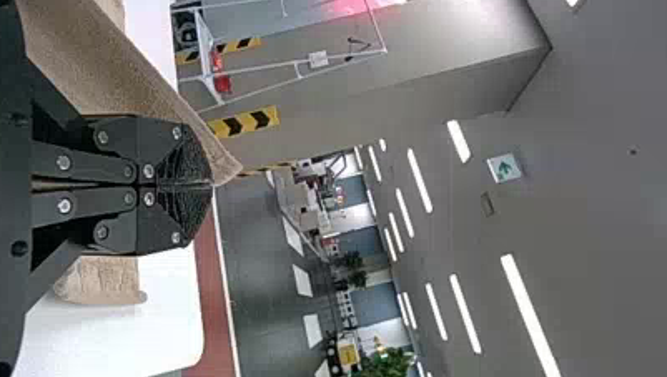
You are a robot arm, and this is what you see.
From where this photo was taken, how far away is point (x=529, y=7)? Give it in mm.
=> 2486mm.
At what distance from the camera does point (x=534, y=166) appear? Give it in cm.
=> 297.2cm.
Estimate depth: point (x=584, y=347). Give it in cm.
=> 293.5cm.
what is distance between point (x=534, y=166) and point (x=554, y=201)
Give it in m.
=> 0.329m.
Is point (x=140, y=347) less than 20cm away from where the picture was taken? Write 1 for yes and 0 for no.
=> 0
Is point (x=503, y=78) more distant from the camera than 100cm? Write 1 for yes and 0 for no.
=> 1
